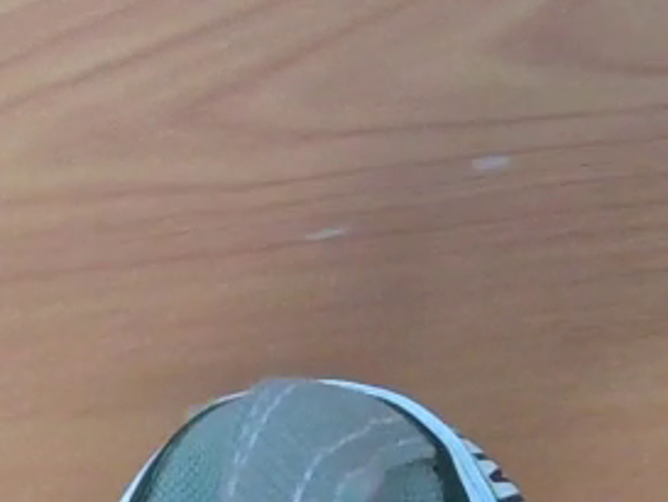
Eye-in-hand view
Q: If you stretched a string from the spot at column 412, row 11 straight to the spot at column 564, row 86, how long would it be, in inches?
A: Straight line: 1.4 inches.
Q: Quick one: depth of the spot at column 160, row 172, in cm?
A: Close to 21.0 centimeters.
